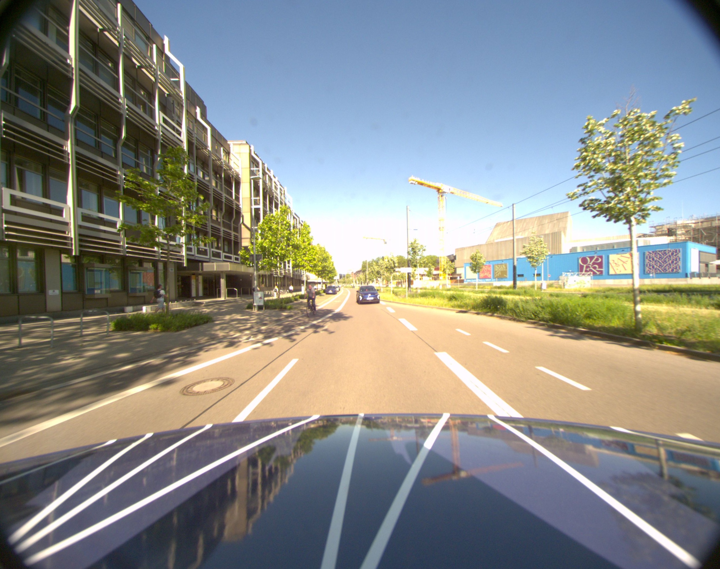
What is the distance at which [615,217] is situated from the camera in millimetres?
6211

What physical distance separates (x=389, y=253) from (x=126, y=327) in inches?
1166

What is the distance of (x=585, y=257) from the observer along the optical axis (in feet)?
194

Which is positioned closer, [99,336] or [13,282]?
[99,336]

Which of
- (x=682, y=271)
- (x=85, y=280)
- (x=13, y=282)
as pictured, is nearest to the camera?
(x=13, y=282)

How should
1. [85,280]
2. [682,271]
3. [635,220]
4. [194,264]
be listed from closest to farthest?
[635,220]
[85,280]
[194,264]
[682,271]

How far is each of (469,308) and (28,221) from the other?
21.1 meters

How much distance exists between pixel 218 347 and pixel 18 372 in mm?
3785

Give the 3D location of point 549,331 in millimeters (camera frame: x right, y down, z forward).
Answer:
(5940, 1398, 7990)

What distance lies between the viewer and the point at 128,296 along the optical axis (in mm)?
15989

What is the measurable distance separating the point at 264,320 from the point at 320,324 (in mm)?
3459

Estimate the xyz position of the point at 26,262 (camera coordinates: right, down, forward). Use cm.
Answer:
(-1508, -113, 1138)

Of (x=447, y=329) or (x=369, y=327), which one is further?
(x=369, y=327)

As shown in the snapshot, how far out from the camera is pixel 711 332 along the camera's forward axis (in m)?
5.57

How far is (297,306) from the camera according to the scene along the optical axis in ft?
70.1

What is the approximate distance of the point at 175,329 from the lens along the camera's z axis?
960 centimetres

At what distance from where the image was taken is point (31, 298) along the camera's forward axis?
37.3ft

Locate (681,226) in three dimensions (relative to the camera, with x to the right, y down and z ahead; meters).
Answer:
(98.10, -18.49, 77.40)

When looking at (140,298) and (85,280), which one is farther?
(140,298)

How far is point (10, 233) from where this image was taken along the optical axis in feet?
35.2

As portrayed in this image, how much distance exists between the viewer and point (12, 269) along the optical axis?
10862 millimetres

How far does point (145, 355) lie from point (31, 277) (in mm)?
10591

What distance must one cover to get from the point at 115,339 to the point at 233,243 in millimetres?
25755
